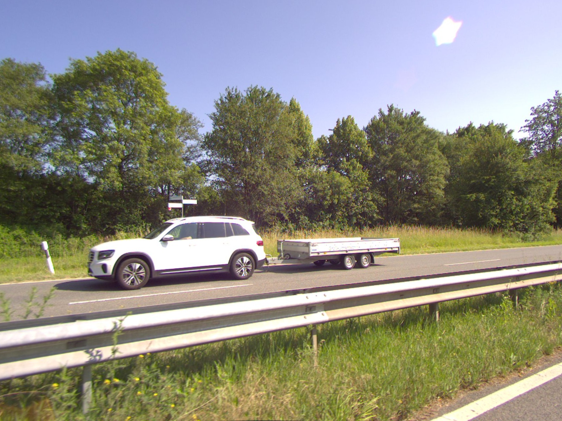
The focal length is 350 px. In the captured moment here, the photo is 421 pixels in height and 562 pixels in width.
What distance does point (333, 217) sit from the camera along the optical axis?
3171 centimetres

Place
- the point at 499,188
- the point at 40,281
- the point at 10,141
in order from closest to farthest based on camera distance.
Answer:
the point at 40,281, the point at 10,141, the point at 499,188

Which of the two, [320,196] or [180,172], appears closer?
[180,172]

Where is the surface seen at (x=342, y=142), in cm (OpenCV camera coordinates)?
(609, -647, 3472)

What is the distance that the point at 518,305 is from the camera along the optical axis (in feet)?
19.2

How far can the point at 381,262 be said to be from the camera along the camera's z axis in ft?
42.7

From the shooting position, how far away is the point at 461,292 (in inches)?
185

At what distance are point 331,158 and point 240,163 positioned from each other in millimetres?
11628

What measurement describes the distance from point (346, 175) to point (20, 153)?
2611 centimetres

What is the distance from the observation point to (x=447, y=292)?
463 cm

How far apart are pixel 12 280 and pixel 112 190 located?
15.2 metres

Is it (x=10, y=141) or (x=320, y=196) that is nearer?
(x=10, y=141)

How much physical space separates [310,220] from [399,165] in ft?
41.8

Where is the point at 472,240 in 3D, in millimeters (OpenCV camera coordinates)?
(13363, 2032, 24830)

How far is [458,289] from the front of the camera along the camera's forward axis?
4.72m

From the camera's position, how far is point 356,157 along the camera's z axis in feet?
115

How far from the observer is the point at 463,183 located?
32.3 m

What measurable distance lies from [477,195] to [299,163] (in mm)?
15116

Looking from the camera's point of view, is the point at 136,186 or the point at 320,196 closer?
the point at 136,186

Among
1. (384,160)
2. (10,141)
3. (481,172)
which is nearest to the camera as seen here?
(10,141)

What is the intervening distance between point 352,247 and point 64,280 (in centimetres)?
866

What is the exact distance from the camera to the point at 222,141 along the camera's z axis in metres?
25.7

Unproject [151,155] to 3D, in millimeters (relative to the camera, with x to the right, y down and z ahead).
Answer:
(-8406, -3398, 22014)
